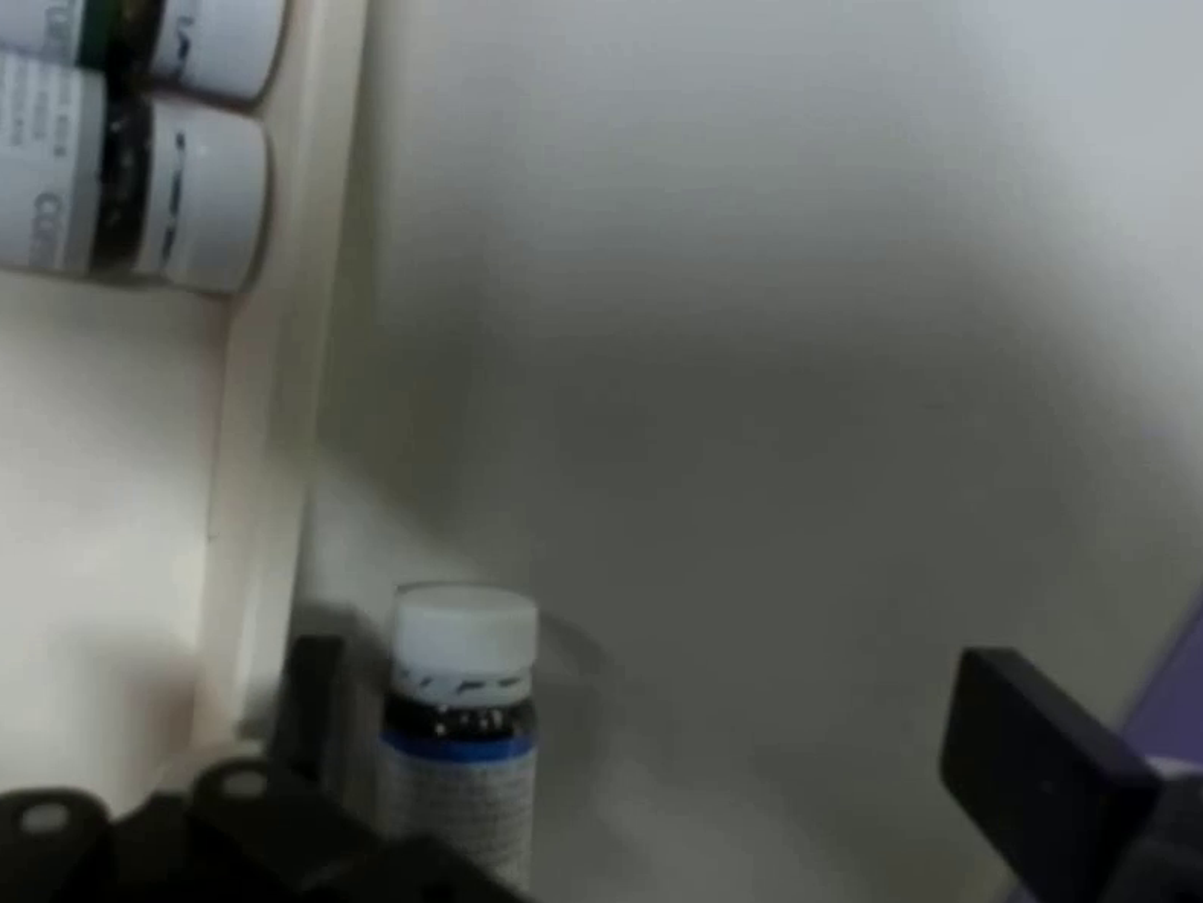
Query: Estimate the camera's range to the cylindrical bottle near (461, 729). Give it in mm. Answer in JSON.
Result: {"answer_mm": 165}
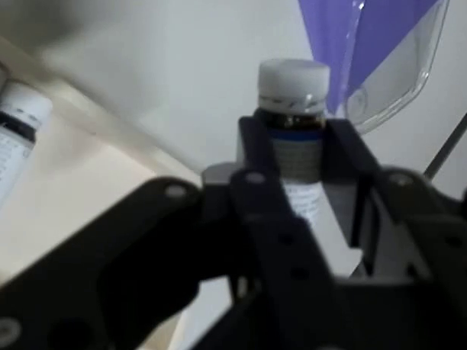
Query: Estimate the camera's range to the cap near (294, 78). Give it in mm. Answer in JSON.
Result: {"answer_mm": 168}
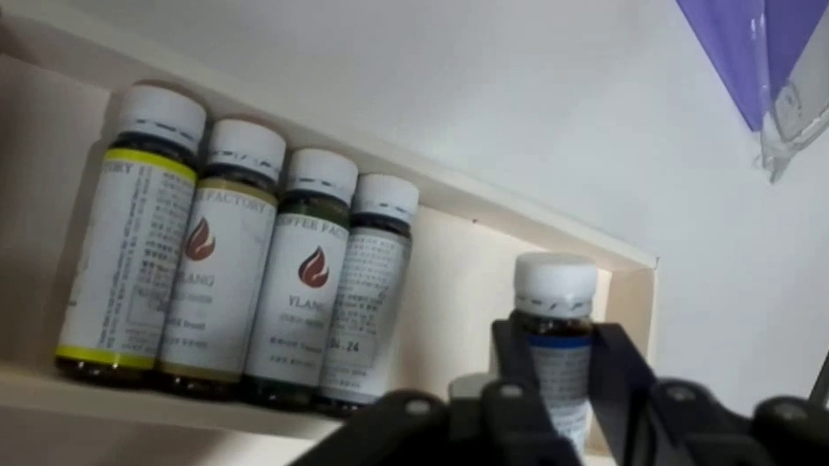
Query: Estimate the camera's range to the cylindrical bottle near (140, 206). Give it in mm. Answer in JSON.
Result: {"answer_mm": 172}
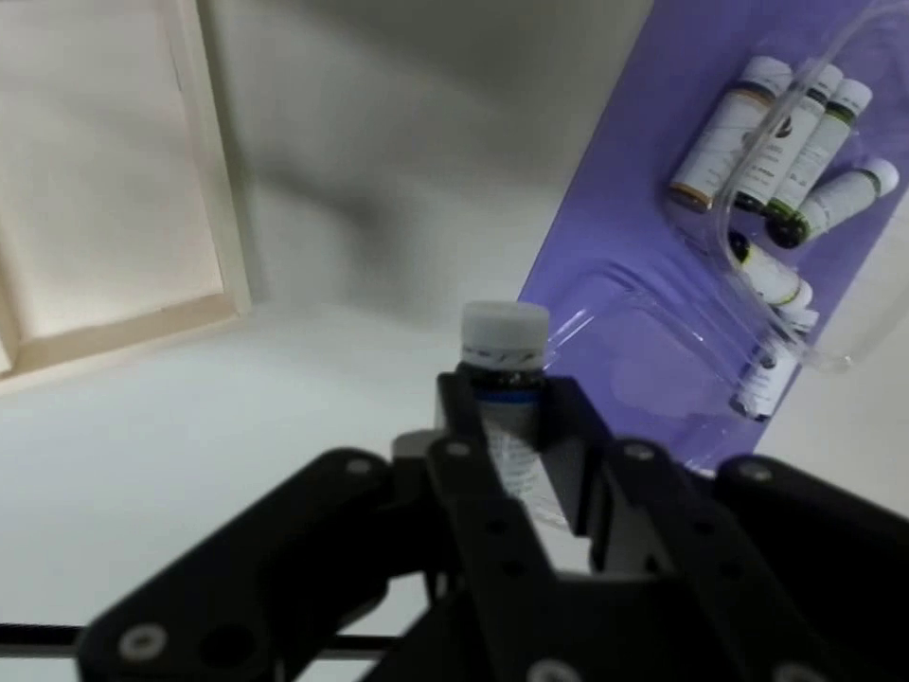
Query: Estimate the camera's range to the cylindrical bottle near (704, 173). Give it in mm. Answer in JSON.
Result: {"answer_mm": 353}
